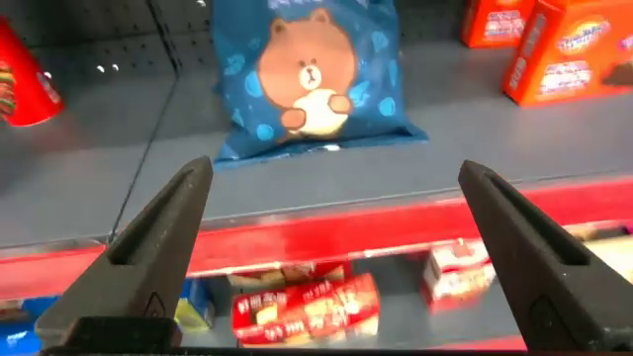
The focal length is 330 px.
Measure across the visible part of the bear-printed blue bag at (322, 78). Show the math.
True span ≈ 16.3 cm
Edge pixels: (220, 82), (400, 75)
Span in pixels = sqrt((400 - 220)^2 + (82 - 75)^2) = 180 px
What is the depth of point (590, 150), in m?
0.294
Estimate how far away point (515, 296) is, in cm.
9.0
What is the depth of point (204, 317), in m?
0.576
